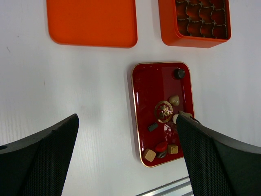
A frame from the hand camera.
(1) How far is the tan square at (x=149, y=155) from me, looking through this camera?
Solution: The depth is 37 cm.
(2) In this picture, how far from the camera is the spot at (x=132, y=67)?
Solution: The depth is 37 cm.
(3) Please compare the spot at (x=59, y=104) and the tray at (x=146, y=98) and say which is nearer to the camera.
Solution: The spot at (x=59, y=104), by the look of it.
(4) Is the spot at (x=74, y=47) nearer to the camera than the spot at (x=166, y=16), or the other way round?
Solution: Should be the spot at (x=74, y=47).
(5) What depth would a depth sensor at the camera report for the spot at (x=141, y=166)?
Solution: It's about 38 cm away.
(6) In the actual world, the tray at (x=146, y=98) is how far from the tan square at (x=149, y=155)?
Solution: Around 13 cm, point to point.
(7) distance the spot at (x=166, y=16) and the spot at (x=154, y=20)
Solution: They're about 3 cm apart.
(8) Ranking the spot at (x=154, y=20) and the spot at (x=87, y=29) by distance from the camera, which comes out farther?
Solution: the spot at (x=154, y=20)
